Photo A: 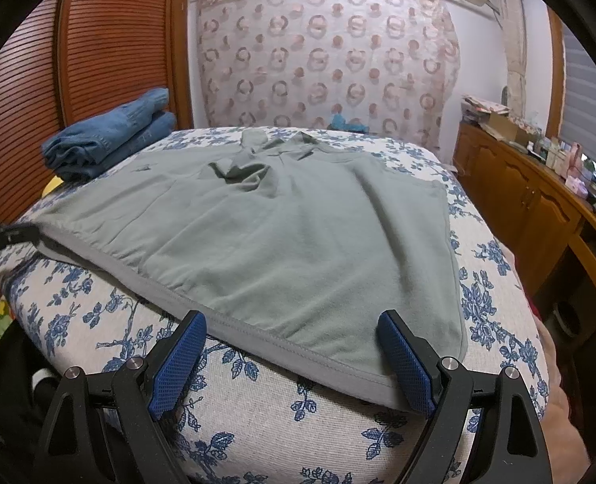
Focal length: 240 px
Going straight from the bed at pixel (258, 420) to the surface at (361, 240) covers 135 millimeters.
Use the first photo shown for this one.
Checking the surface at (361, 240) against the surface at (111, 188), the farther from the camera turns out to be the surface at (111, 188).
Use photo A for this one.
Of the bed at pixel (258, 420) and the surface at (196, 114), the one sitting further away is the surface at (196, 114).
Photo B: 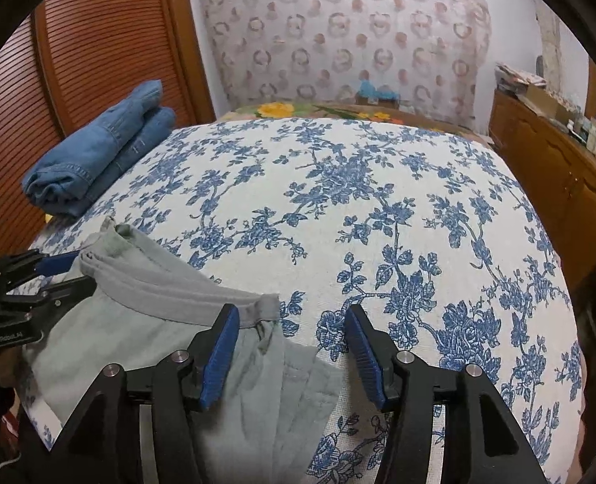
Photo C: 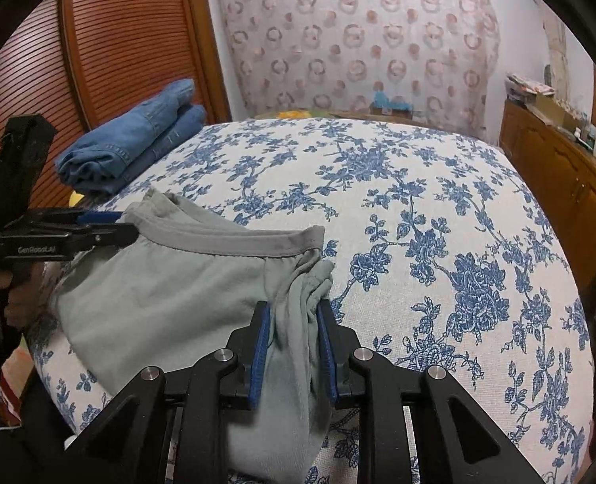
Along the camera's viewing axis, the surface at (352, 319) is 123 millimeters out.
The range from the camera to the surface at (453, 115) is 1457 millimeters.
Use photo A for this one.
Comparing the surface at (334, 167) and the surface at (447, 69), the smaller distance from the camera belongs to the surface at (334, 167).
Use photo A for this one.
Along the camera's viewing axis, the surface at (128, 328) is 109 millimeters out.
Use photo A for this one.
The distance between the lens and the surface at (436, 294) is 122 millimeters.
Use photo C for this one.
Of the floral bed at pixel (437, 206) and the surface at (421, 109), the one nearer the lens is the floral bed at pixel (437, 206).
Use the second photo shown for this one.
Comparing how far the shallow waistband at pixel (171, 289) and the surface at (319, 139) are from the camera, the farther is the surface at (319, 139).
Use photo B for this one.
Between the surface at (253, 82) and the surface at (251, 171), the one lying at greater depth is the surface at (253, 82).
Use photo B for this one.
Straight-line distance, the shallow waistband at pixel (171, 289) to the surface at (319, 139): 227 millimeters.
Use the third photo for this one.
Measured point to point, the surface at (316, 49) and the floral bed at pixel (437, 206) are 2018 millimeters apart.
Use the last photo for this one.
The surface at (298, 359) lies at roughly 101 millimeters from the camera.
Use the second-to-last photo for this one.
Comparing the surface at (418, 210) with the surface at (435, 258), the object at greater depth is the surface at (418, 210).
